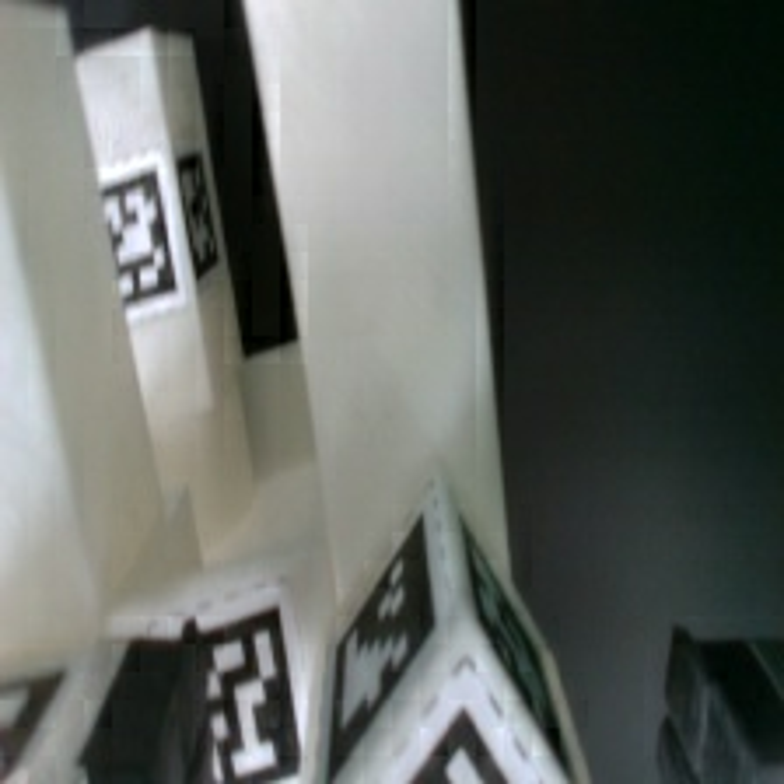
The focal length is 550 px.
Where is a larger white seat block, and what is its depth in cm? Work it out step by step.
Position in the image: (365, 113)
Edges: (296, 295), (479, 267)
Apparent size = √((479 - 296)² + (295 - 267)²) = 185 px
Actual size ≈ 2.8 cm
Depth = focal length · actual size / apparent size = 550 · 2.8 / 185 = 8.3 cm
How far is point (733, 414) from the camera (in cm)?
20.4
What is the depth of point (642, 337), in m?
0.198
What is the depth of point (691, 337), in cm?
19.9
